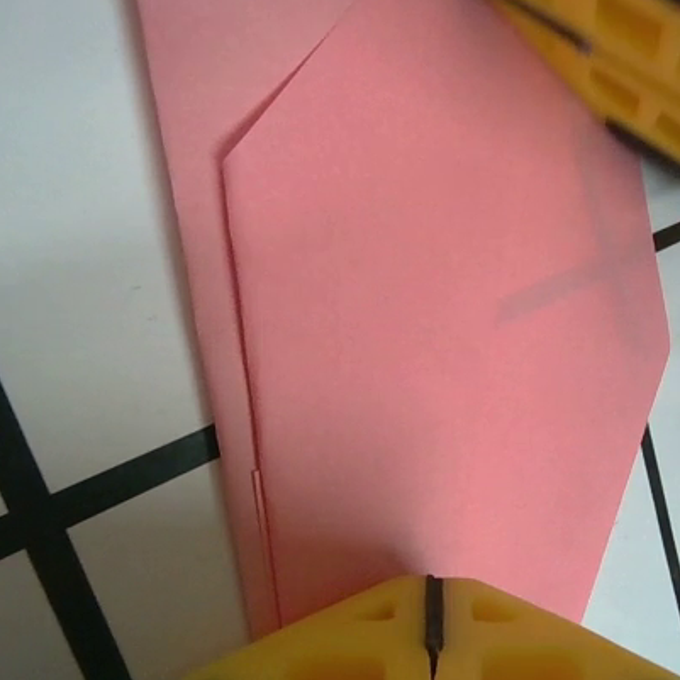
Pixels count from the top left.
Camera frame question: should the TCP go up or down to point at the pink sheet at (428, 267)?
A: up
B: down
A: up

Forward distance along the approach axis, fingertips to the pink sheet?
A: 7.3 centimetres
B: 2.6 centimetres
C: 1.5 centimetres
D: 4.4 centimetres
B: 2.6 centimetres

